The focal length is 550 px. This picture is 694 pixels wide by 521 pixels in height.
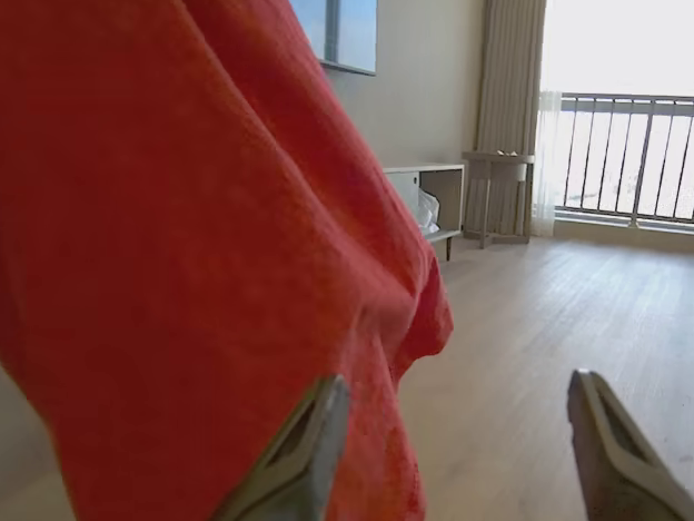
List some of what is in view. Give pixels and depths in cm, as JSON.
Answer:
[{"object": "low cabinet", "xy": [427, 203], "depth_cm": 250.2}, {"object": "hanging clothing", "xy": [165, 236], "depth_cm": 15.1}]

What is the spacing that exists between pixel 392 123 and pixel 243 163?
268.2 centimetres

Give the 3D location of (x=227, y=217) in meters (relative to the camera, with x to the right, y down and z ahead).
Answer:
(-0.030, -0.011, 0.153)

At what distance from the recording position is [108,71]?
148mm

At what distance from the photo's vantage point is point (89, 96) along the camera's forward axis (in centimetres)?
14.8

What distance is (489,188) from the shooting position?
3216mm

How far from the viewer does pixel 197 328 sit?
0.151m

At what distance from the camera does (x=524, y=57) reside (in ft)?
10.825

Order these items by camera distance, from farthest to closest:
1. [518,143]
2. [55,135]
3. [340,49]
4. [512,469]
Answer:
[518,143] > [340,49] > [512,469] > [55,135]

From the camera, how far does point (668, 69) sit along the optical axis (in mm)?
3119

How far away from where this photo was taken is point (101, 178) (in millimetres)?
149

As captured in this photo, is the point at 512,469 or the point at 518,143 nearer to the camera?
the point at 512,469

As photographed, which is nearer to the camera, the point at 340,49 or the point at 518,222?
the point at 340,49

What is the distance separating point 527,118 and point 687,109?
0.970 metres

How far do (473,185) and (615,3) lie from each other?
4.720ft

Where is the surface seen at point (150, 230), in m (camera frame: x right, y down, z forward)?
(-0.048, -0.007, 0.150)

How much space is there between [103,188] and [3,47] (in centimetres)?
3.7

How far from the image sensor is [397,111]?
278.8 centimetres
